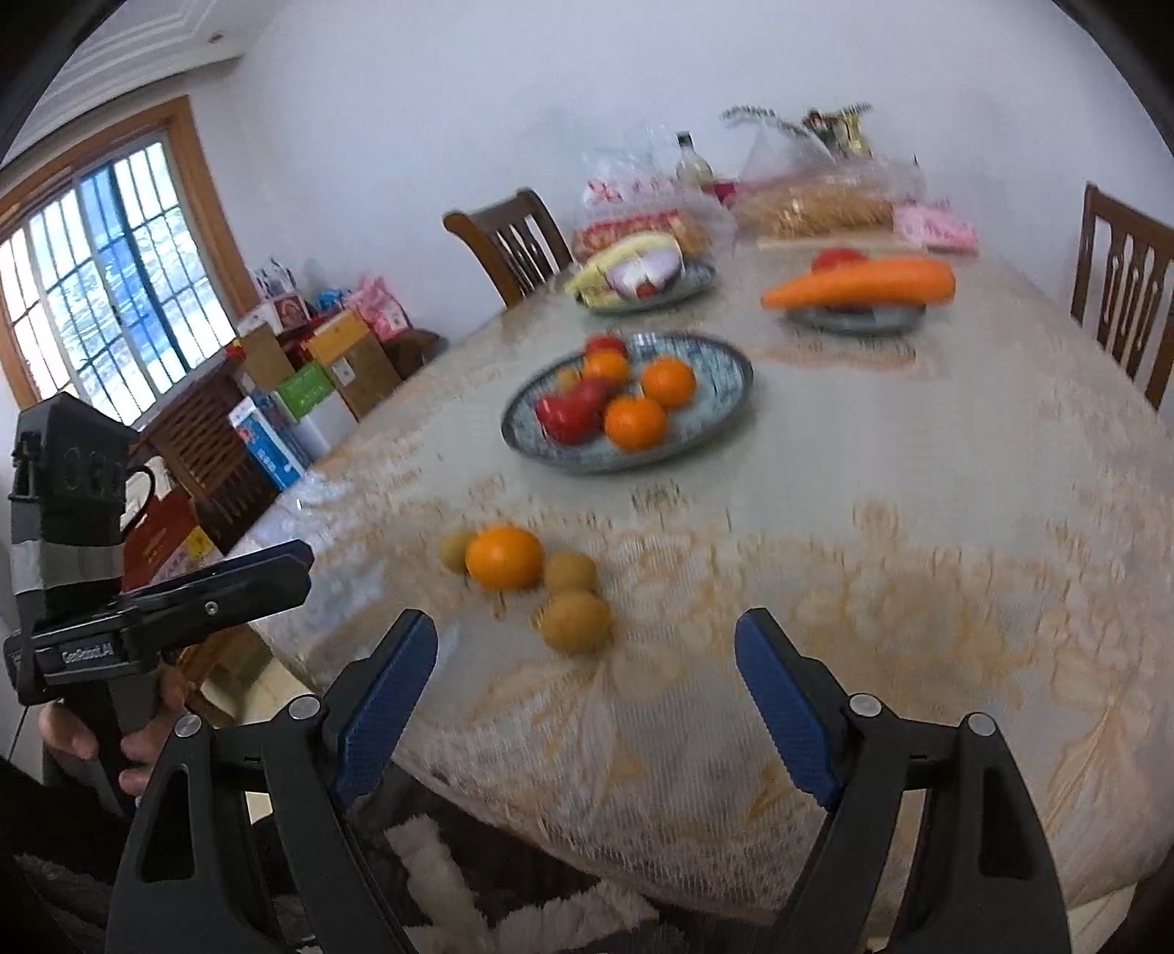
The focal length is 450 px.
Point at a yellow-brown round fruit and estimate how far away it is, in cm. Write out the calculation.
Pixel: (577, 621)
Endpoints: (540, 624), (610, 621)
Apparent size = sqrt((610 - 540)^2 + (624 - 621)^2) = 70 px
Real size: about 2.7 cm
Distance from the camera = focal length * real size / apparent size = 450 * 2.7 / 70 = 17.4 cm
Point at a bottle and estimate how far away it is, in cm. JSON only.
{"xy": [695, 173], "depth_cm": 74.8}
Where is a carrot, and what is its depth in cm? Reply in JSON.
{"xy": [882, 279], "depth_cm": 28.3}
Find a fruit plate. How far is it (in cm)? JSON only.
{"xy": [723, 372], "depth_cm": 29.8}
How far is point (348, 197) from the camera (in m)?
1.372
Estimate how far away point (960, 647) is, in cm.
12.1
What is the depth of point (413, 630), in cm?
10.1
